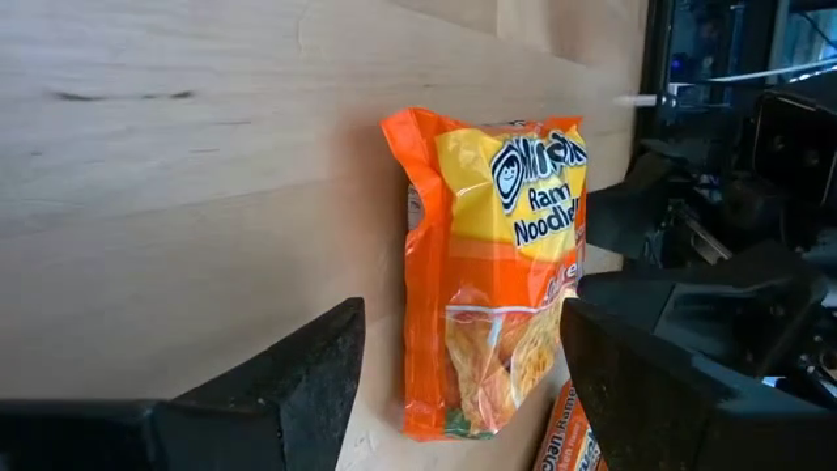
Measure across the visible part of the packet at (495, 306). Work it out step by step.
Real span ≈ 9.5 cm
Opposite edges: (483, 129), (504, 425)
Span in the image = √((504 − 483)² + (425 − 129)²) = 297 px
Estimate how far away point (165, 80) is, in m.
0.074
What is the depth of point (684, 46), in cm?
47.1
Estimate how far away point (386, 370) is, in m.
0.133
